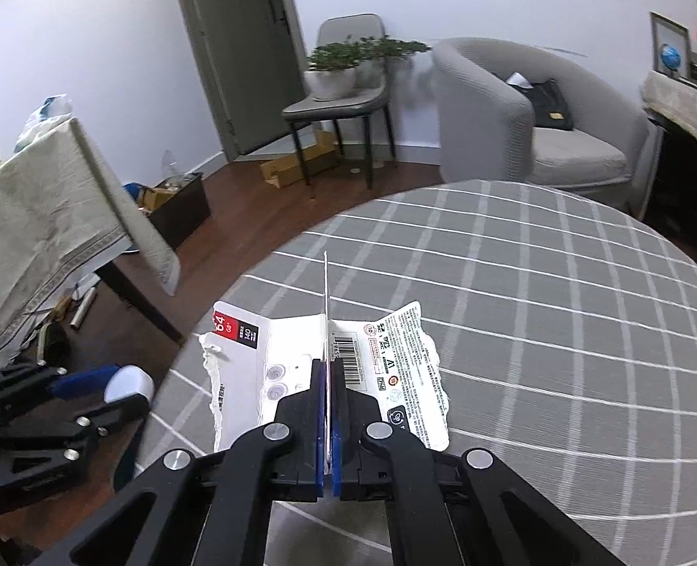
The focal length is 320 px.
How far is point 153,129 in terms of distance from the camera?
5.197 ft

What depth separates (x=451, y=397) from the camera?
153 millimetres

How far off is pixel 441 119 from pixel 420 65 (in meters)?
0.517

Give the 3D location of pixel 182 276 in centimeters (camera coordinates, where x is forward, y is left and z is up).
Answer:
(118.4, 66.9, 2.7)

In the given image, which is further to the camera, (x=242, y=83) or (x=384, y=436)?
(x=242, y=83)

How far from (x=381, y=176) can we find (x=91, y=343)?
1524mm

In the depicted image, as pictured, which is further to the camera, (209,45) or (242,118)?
(242,118)

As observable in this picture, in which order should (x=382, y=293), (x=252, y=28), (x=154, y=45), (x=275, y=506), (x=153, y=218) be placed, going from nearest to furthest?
1. (x=275, y=506)
2. (x=382, y=293)
3. (x=153, y=218)
4. (x=154, y=45)
5. (x=252, y=28)

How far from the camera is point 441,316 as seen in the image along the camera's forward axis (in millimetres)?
195

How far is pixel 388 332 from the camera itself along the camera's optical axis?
152 mm

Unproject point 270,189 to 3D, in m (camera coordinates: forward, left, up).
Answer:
(1.657, 0.415, 0.504)

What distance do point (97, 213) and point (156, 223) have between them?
0.895 meters

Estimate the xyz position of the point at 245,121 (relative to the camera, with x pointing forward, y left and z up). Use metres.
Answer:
(2.165, 0.772, 1.239)

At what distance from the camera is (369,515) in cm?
11.5

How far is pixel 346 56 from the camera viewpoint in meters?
1.036

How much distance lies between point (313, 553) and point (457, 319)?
0.152 metres

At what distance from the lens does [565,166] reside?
2.362 feet

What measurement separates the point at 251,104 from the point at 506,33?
1878mm

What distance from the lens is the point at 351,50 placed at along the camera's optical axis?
3.463ft

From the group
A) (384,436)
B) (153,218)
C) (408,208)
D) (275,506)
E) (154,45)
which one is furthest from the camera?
(154,45)

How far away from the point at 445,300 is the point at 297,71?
2786 millimetres

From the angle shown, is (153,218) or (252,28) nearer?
(153,218)

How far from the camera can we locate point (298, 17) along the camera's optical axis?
127.2 centimetres
